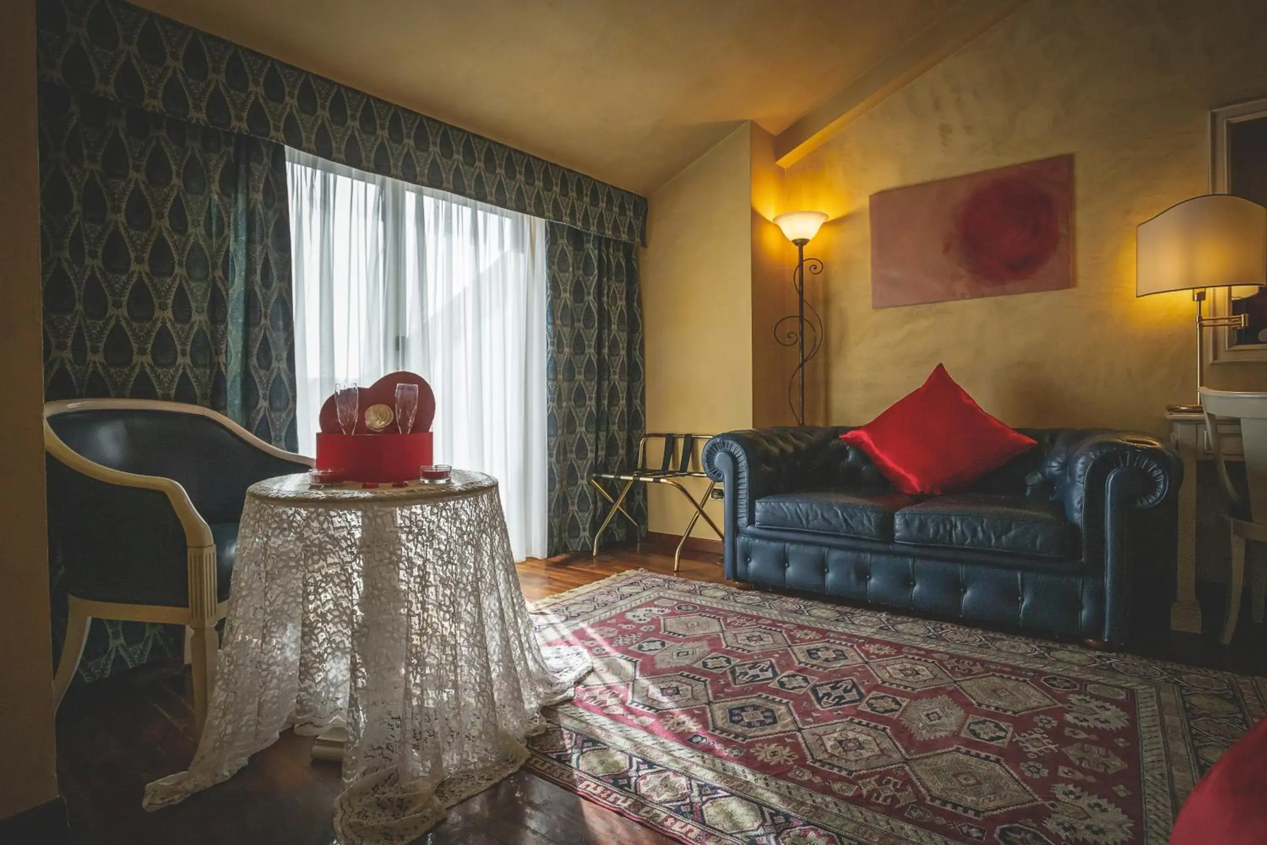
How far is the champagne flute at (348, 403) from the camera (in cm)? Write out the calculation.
Opposite edges: (347, 379), (345, 434)
Actual size ≈ 15.4 cm
Size in the image = √((347 - 345)² + (434 - 379)²) = 55 px
Focal length ≈ 680 px
Depth = focal length × actual size / size in the image = 680 × 15.4 / 55 = 190.4 cm
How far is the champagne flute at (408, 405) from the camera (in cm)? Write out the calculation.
Opposite edges: (406, 383), (406, 433)
Actual size ≈ 14.3 cm
Size in the image = 433 - 383 = 50 px
Depth = focal length × actual size / size in the image = 680 × 14.3 / 50 = 194.5 cm
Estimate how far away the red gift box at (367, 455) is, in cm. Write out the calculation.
Opposite edges: (315, 458), (433, 458)
Actual size ≈ 31.9 cm
Size in the image = 433 - 315 = 118 px
Depth = focal length × actual size / size in the image = 680 × 31.9 / 118 = 183.8 cm
